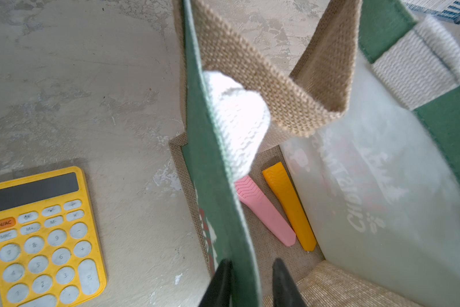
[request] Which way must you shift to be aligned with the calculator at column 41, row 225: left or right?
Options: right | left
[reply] left
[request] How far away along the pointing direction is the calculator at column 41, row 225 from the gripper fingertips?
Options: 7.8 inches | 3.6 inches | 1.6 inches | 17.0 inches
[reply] 3.6 inches
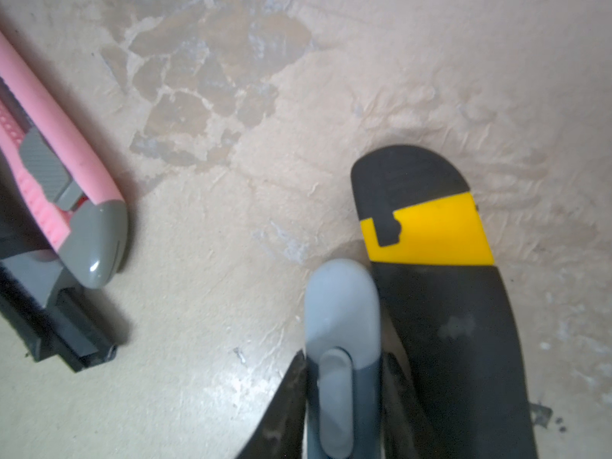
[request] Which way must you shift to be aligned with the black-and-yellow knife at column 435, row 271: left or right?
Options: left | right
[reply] right
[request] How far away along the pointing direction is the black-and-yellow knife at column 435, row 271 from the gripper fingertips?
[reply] 0.3 inches
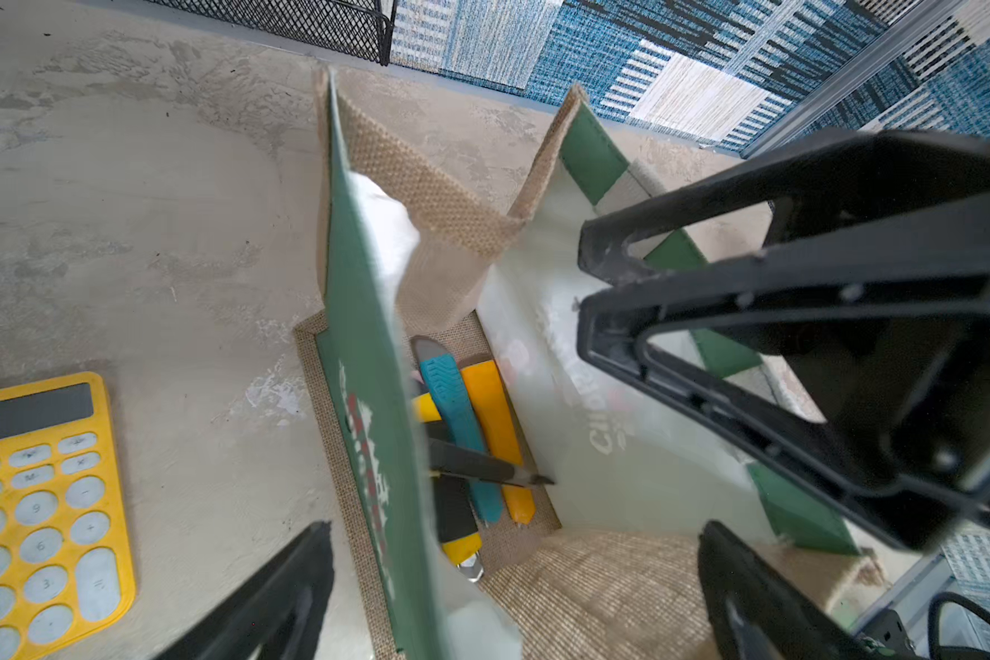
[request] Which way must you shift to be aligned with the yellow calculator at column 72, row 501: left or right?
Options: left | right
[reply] left
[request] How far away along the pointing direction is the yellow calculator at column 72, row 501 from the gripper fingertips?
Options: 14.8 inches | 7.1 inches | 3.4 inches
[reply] 3.4 inches
